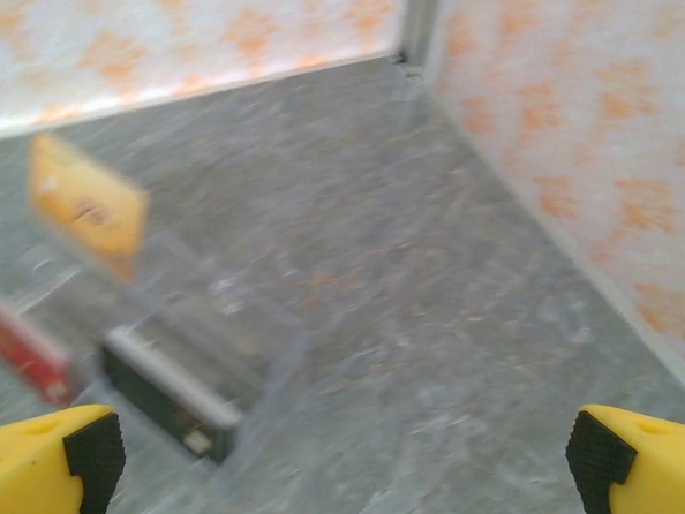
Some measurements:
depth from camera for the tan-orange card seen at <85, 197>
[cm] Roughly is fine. 25 cm
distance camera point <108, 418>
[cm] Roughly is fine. 9 cm
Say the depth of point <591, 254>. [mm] 427 mm
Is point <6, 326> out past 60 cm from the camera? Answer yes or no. No
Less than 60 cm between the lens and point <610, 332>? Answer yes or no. Yes
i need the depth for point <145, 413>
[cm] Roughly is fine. 24 cm
